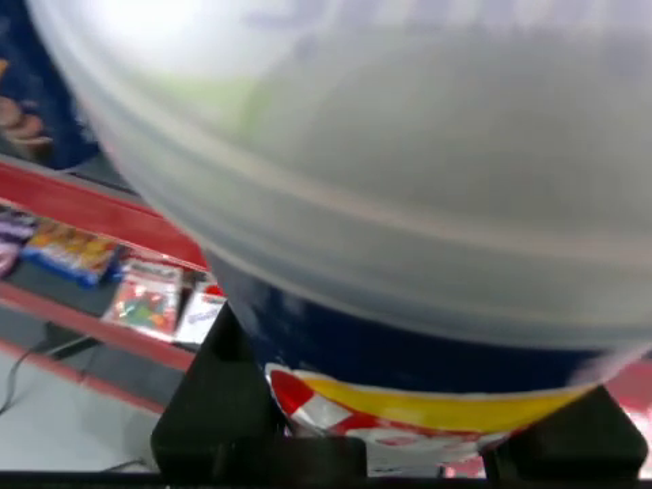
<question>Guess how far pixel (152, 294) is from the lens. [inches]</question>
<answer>28.6</answer>
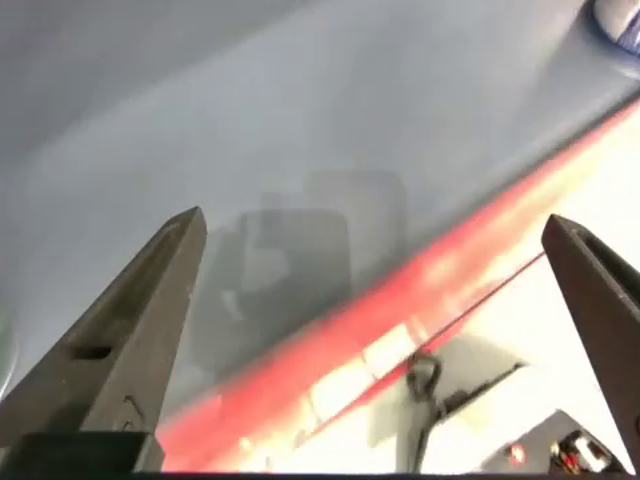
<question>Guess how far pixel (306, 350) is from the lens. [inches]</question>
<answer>6.8</answer>
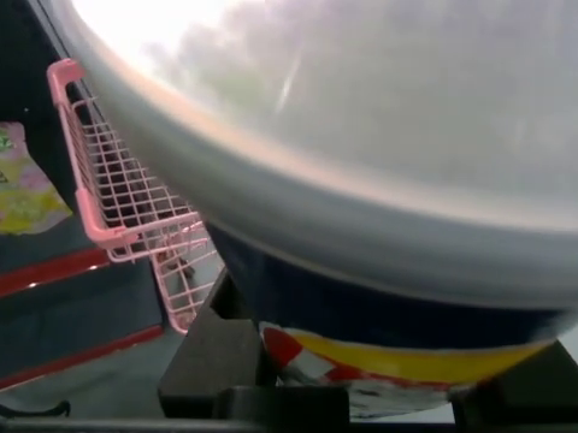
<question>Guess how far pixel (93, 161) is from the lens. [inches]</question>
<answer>24.3</answer>
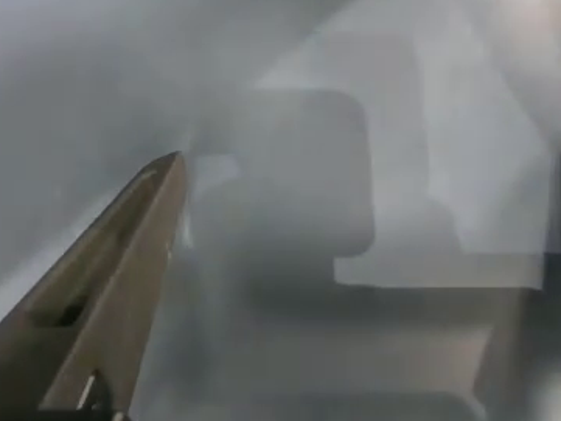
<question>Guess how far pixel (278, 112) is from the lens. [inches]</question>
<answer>5.8</answer>
